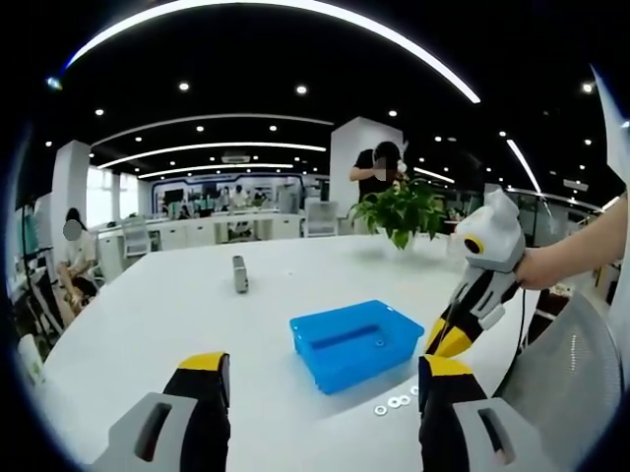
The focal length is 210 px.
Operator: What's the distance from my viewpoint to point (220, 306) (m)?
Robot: around 0.412 meters
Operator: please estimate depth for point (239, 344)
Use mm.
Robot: around 299 millimeters
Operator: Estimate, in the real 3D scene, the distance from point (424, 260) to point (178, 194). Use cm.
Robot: around 585.2 centimeters
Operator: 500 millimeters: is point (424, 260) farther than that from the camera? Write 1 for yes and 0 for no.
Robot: 1
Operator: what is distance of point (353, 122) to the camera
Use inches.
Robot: around 122.9 inches
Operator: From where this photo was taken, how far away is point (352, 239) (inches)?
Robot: around 47.9 inches
